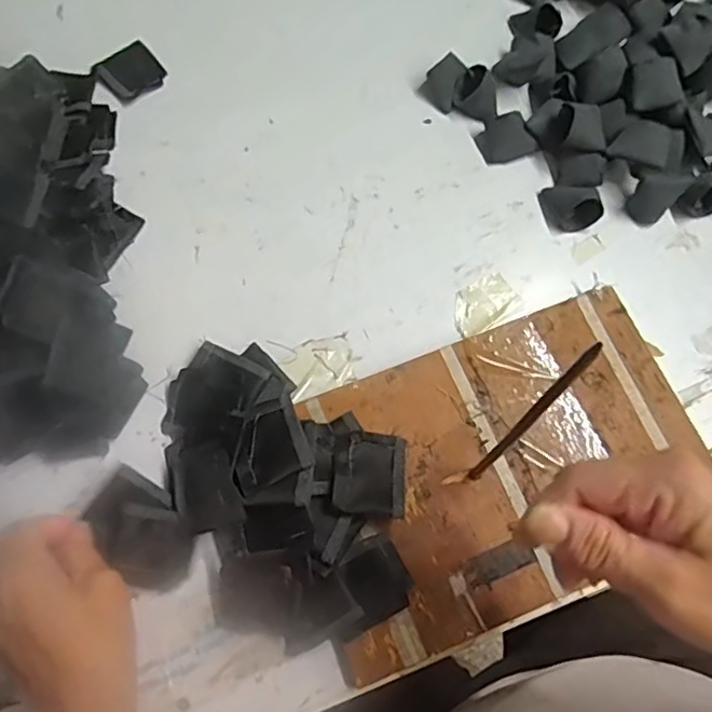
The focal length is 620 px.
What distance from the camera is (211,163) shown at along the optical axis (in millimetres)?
506

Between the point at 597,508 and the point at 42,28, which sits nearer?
the point at 597,508

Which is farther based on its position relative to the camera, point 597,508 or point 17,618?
point 17,618

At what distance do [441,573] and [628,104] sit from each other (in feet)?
1.274

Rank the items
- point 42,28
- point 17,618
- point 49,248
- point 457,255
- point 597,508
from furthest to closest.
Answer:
point 42,28
point 457,255
point 49,248
point 17,618
point 597,508

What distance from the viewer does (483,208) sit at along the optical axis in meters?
0.496

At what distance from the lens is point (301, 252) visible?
18.80 inches

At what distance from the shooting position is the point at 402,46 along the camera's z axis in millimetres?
547

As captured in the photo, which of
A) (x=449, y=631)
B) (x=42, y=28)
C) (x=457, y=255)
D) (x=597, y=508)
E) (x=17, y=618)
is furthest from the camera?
(x=42, y=28)

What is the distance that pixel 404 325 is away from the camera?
0.460 m

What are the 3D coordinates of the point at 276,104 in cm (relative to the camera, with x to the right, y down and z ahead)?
(-6.7, -21.4, 52.7)

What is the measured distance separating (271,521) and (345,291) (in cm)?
17.8

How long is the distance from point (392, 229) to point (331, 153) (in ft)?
0.280

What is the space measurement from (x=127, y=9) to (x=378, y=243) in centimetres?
32.9

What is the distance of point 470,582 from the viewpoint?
39.0 centimetres

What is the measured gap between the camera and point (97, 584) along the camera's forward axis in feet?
1.071

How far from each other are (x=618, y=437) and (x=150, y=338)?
13.23 inches

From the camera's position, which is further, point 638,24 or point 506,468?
point 638,24

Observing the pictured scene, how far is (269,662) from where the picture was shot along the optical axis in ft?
1.263

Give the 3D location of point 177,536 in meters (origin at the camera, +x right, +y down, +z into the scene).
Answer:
(-0.113, 0.114, 0.392)

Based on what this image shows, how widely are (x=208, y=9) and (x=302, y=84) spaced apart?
0.119 m

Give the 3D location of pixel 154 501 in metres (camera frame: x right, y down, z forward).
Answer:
(-0.128, 0.092, 0.394)

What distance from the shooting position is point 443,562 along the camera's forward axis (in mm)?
394
